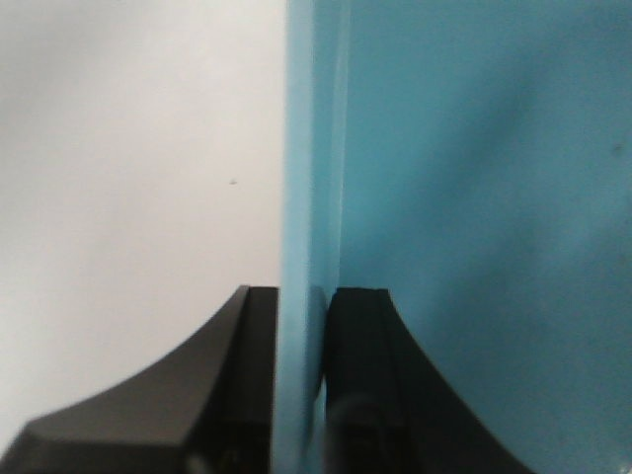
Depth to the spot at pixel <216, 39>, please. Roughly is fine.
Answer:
21 centimeters.
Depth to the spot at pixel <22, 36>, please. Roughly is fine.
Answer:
25 centimeters.
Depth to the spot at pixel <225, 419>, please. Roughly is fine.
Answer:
7 centimeters.
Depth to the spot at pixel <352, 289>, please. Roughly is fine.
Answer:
12 centimeters.
